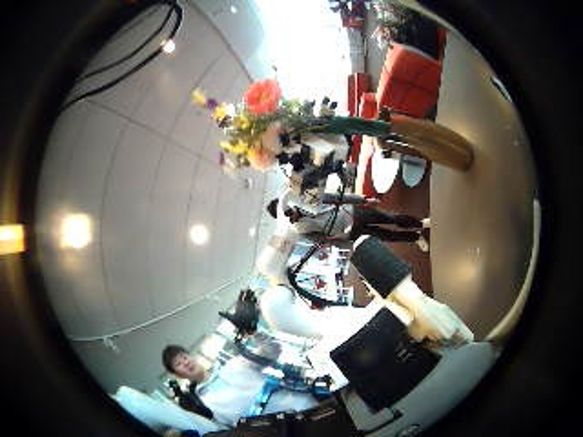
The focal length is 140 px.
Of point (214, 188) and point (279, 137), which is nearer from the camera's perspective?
point (279, 137)

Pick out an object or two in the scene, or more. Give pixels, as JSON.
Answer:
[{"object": "vase", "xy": [416, 141]}, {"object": "bouquet", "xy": [255, 119]}]

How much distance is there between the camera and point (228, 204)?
2.53 m

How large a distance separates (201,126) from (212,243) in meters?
1.92

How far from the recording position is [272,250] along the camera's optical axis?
0.41 m

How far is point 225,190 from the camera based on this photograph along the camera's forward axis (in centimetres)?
237.9

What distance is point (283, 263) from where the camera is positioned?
1.325ft

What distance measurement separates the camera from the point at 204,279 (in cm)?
208.2

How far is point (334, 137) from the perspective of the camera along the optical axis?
0.26 m

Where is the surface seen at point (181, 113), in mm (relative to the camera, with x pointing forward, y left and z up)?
(1235, 1387, 1333)

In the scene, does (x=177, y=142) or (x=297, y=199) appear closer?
(x=297, y=199)

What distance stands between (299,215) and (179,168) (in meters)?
1.67

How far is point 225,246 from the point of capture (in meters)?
2.57

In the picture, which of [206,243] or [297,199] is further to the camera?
[206,243]

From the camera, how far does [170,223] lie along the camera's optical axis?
4.730 ft

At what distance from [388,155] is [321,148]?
5.022ft

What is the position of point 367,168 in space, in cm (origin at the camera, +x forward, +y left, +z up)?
(225.1, -148.7, 86.4)

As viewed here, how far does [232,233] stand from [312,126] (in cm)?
282.6
